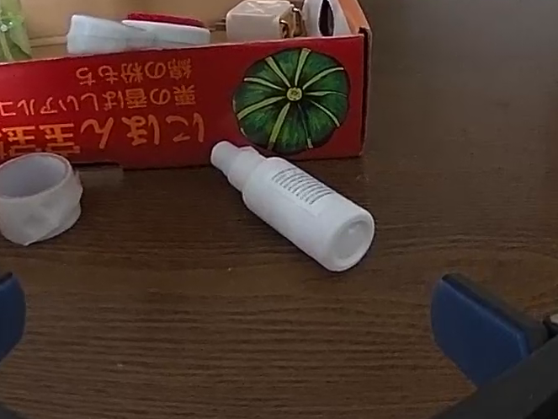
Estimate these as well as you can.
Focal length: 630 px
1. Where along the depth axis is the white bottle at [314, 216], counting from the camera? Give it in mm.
Close to 251 mm.
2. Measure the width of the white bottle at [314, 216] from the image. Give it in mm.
Somewhere near 27 mm.
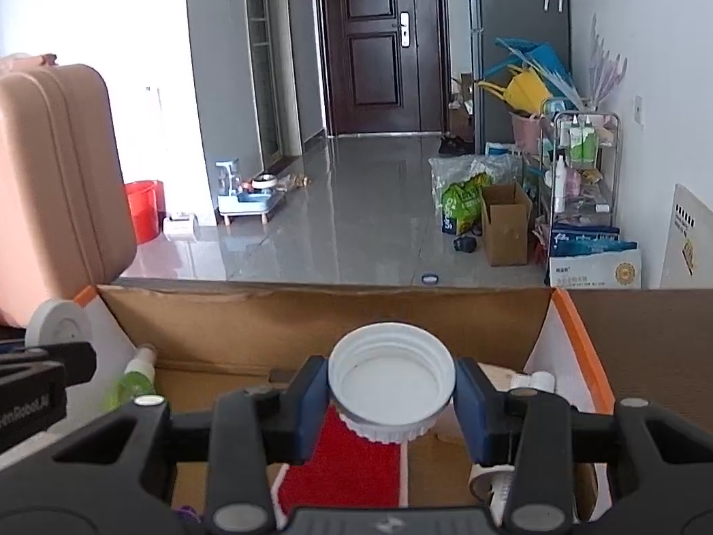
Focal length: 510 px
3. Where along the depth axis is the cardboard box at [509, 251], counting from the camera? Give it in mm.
Close to 2098 mm.
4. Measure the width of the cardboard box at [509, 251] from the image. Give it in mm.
Somewhere near 200 mm.
